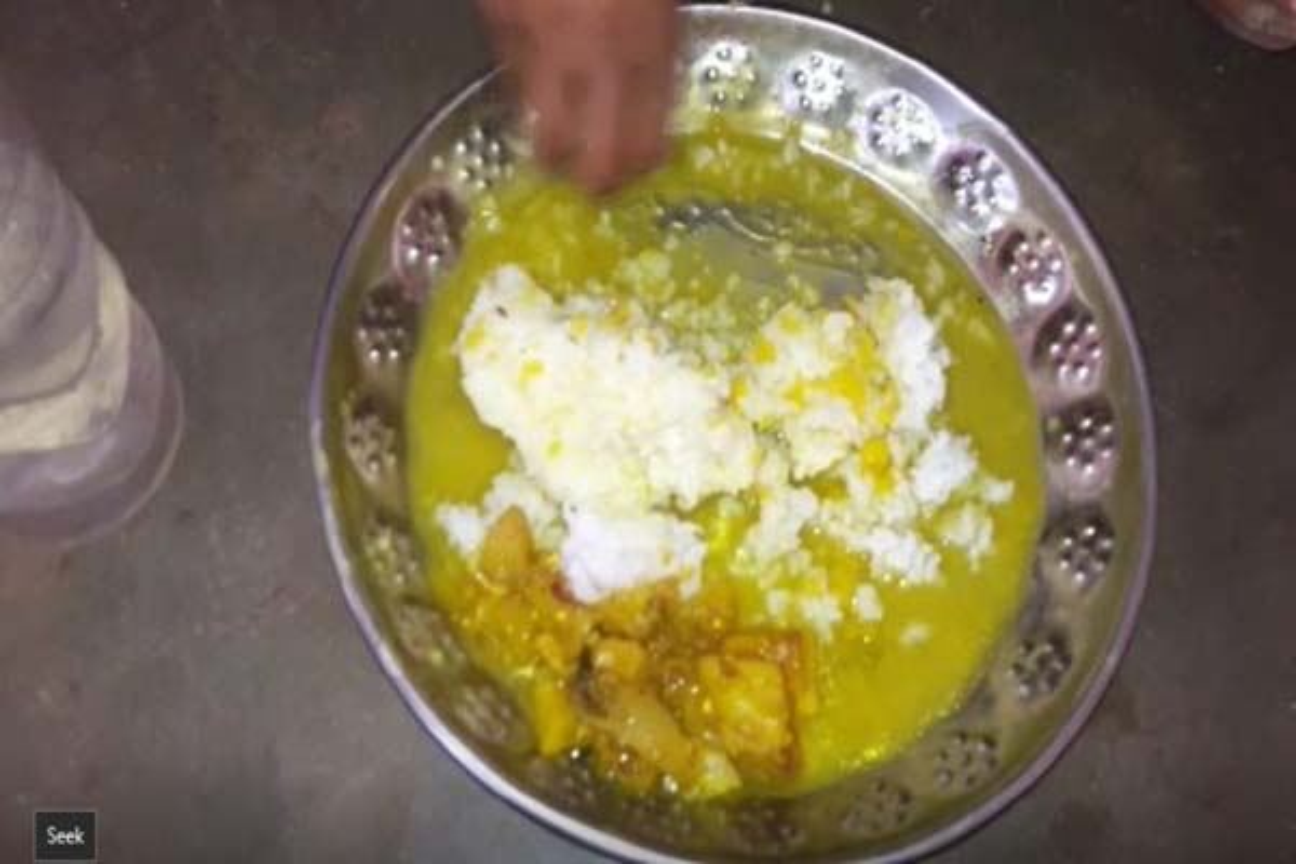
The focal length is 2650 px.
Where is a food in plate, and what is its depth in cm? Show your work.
Pixel: (718, 471)
Edges: (517, 180), (906, 744)
Size in the image = √((906 − 517)² + (744 − 180)²) = 685 px
Actual size ≈ 19.5 cm
Distance from the camera = focal length × actual size ÷ size in the image = 2650 × 19.5 ÷ 685 = 75.4 cm
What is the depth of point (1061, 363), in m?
0.781
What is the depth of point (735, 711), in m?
0.720
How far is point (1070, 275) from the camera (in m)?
0.781
